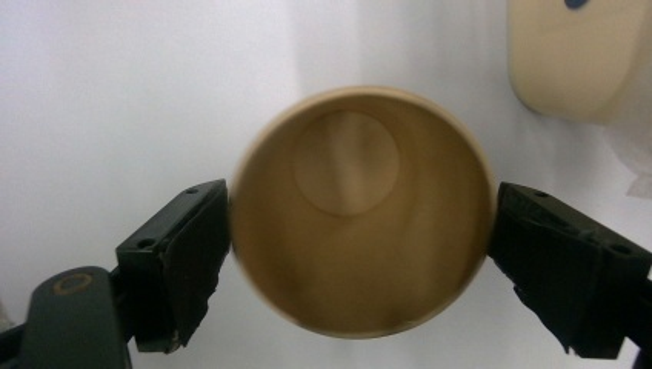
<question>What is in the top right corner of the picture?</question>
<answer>It is a cream-coloured object with a rounded end and a small dark spot on it.</answer>
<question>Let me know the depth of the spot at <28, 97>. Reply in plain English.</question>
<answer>About 6 inches.</answer>
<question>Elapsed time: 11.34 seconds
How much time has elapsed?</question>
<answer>11.34 seconds</answer>
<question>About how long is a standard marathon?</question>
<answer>A standard marathon is about 42.2 kilometres long.</answer>
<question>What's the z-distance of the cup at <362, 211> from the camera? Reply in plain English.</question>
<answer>The cup at <362, 211> sits about 7 inches away.</answer>
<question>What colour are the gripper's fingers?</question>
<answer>Black</answer>
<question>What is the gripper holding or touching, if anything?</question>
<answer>A tan cup</answer>
